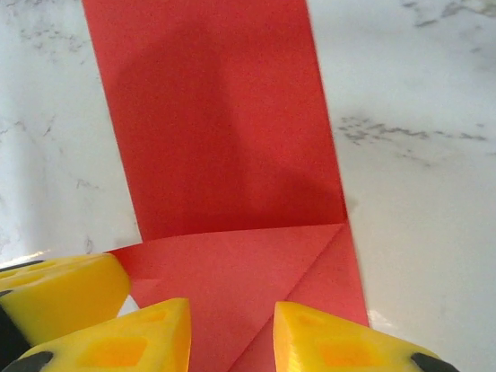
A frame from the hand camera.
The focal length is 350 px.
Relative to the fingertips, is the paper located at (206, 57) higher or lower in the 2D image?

The paper located at (206, 57) is higher in the 2D image.

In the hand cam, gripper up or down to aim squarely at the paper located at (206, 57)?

In the wrist camera frame, the gripper points at the paper located at (206, 57) by going up.

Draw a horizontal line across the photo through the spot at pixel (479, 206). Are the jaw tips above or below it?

In the photo, the jaw tips are below the spot at pixel (479, 206).

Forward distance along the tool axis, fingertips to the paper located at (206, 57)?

Depth-wise, along the approach, the paper located at (206, 57) lies in front of the fingers by 49 mm.

